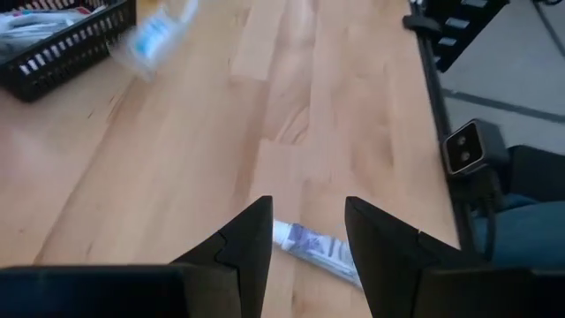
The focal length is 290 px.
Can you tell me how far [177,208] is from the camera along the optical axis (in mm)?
233

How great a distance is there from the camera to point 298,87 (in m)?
0.324

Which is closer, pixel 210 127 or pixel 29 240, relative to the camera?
pixel 29 240

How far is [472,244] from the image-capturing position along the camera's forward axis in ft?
0.853

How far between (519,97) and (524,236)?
1980 millimetres

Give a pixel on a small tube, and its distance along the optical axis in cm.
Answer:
(320,250), 21.5 cm

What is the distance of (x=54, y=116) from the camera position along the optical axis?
25.5cm

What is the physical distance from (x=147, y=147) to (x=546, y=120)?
2223 millimetres

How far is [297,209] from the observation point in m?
0.249

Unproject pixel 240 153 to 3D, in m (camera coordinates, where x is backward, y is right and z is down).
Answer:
(-0.269, -0.041, -0.008)

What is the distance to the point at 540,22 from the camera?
7.467 ft

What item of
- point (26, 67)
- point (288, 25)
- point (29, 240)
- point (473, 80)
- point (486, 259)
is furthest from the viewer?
point (473, 80)

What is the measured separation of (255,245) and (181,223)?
0.565ft

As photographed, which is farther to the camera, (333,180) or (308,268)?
(333,180)

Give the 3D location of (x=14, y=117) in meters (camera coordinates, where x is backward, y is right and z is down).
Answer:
(-0.249, -0.237, -0.038)

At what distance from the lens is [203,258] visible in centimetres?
6.2

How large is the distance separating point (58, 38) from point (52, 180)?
0.392ft

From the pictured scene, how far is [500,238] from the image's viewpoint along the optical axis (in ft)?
0.878
